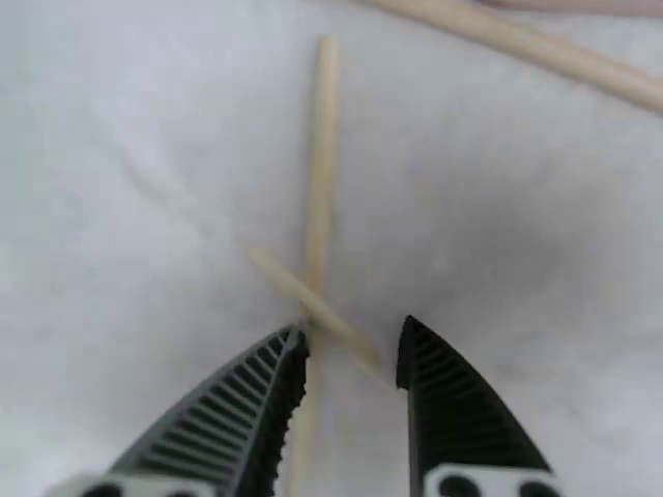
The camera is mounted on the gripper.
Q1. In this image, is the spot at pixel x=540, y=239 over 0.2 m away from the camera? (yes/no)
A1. no

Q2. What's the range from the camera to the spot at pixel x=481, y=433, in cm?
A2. Depth: 8.8 cm.

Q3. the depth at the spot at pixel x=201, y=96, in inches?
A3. About 4.7 in.

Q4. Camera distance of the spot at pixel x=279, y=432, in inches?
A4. Approximately 4.1 in.

